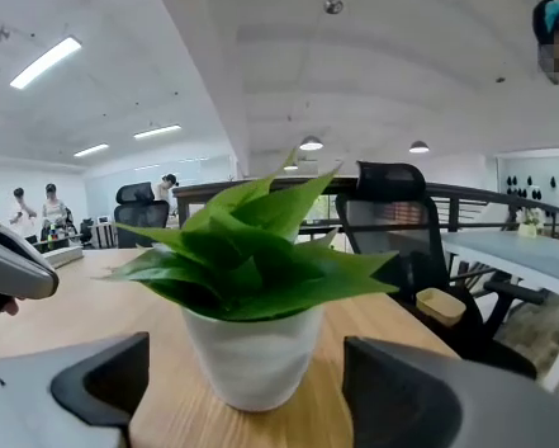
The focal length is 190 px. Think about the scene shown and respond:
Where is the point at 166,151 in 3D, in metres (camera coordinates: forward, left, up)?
(4.793, 3.172, 2.186)

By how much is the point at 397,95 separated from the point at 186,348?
19.039 ft

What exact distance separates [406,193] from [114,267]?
112.7cm

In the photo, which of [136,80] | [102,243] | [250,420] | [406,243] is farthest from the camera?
[102,243]

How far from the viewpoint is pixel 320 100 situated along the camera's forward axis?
14.335 ft

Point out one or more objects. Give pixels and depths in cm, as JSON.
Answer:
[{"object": "small white pot", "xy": [252, 358], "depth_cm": 8.9}]

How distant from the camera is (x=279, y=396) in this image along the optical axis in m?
0.105

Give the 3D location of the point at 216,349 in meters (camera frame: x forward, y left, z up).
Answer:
(0.090, 0.034, -0.071)

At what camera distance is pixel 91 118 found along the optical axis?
125.52 inches

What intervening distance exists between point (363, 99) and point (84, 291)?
569.8 centimetres

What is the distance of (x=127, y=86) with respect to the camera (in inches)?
108.88

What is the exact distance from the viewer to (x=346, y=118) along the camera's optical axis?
5.146 meters

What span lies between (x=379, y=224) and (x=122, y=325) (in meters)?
0.825

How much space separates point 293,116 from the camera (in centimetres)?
498.9

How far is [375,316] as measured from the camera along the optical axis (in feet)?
0.810

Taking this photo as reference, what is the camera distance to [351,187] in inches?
34.34

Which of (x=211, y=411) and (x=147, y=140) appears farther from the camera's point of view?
(x=147, y=140)

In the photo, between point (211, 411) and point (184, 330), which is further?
point (184, 330)
